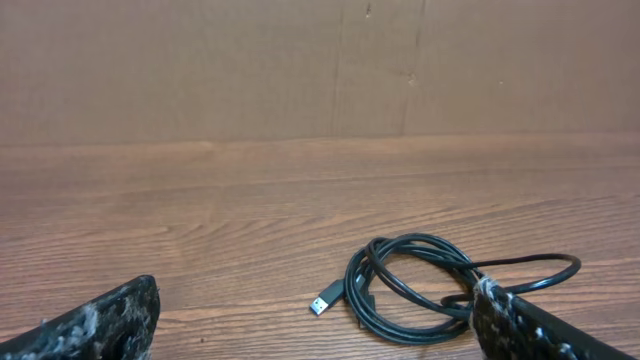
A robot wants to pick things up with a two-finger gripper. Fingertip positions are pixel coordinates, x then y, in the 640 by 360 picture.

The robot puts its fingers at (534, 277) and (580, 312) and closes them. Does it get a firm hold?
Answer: Yes

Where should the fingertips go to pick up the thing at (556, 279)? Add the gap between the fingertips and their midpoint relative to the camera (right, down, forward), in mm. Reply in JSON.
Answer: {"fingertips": [[521, 276], [576, 328]], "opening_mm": 50, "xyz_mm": [175, 93, 249]}

